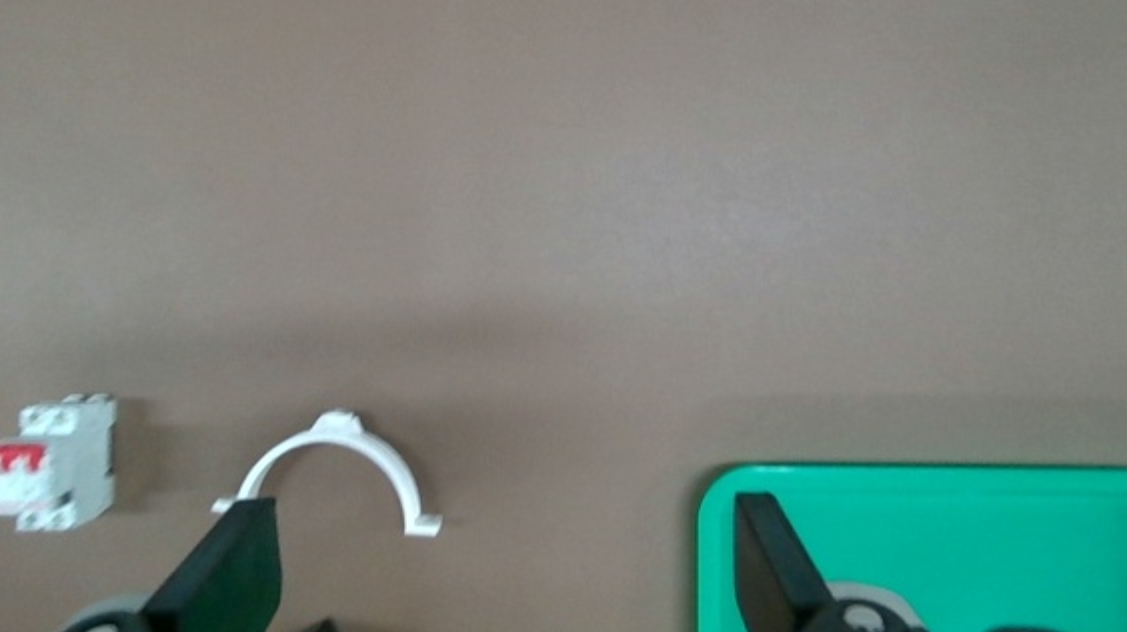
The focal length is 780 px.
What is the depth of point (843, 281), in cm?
53.4
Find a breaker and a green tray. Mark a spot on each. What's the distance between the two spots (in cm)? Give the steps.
Breaker: pixel (53, 473), depth ≈ 47.8 cm
Green tray: pixel (1079, 553), depth ≈ 52.0 cm
Gap in the image plane ≈ 67.2 cm
Depth gap = 52.0 − 47.8 = 4.2 cm
Straight-line distance = √(gap in the image plane² + depth gap²) = √(67.2² + 4.2²) = 67.3 cm
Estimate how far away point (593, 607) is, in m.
0.53
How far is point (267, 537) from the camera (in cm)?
14.5
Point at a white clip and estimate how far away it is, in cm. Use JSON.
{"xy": [337, 429], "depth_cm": 52.5}
